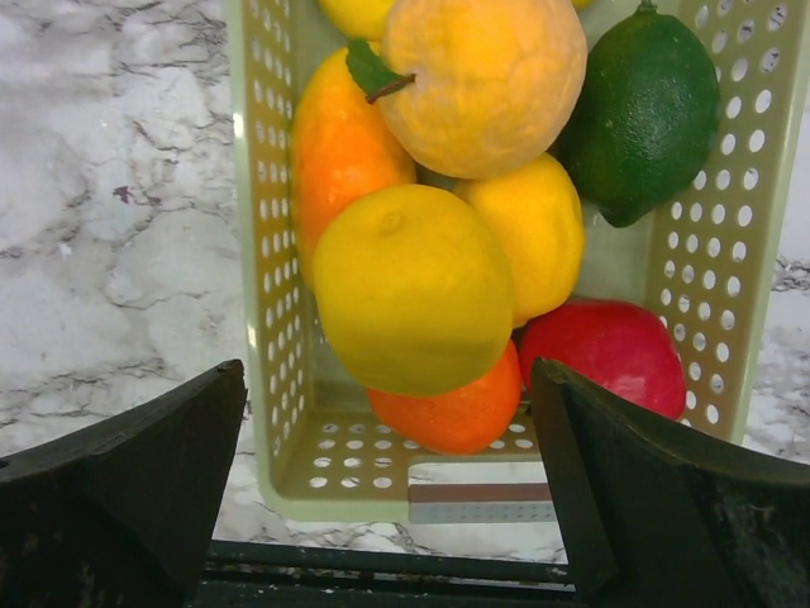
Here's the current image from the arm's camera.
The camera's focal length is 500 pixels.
Operator: Spin the picture half a turn in its own plane. Which side of the dark green fruit seen at (634, 145) is the lemon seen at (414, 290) on then, left or right?
Robot: Right.
Operator: If someone looked at this image through the back of the sheet, on which side of the dark green fruit seen at (634, 145) would they see the lemon, right or left?
Robot: Right.
Operator: After a horizontal flip of this frame, like a selfie preview, where would the basket seen at (692, 262) appear: left or right?
Robot: Left.
Operator: Suppose the basket seen at (692, 262) gets bumped leftward in the photo. Does that move it toward the centre?
Robot: Yes.
